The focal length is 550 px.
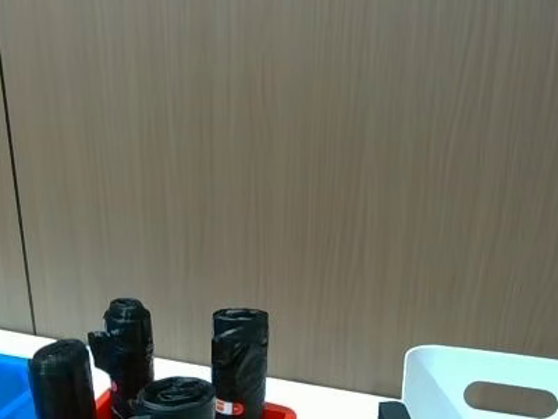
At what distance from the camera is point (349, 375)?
0.626 meters

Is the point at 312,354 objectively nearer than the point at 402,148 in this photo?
No

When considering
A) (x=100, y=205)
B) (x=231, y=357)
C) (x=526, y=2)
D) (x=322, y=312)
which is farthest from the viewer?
(x=100, y=205)

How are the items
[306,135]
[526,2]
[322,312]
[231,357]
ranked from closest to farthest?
[231,357], [526,2], [306,135], [322,312]

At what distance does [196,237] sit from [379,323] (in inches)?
9.02

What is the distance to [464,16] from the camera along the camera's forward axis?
20.29 inches

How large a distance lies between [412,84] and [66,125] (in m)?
0.396

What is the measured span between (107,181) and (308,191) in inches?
9.58

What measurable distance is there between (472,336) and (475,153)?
192 mm

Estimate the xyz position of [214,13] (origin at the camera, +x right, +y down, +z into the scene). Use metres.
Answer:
(-0.066, -0.200, 0.576)

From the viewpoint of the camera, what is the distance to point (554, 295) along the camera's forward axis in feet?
1.792

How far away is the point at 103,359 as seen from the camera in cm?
44.2

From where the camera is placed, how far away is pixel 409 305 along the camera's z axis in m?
0.589

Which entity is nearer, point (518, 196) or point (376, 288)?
point (518, 196)

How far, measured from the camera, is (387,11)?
0.532 metres

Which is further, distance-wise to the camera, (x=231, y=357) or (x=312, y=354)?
(x=312, y=354)

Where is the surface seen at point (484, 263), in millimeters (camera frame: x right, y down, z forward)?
(207, 55, 558)

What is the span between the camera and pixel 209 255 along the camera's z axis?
0.638m

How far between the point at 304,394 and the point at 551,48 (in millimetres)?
428

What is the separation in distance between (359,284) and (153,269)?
24.9cm

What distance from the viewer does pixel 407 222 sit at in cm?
57.0

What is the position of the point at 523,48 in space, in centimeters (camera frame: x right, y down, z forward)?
(21.7, -14.3, 50.8)

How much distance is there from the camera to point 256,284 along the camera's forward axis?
24.82 inches
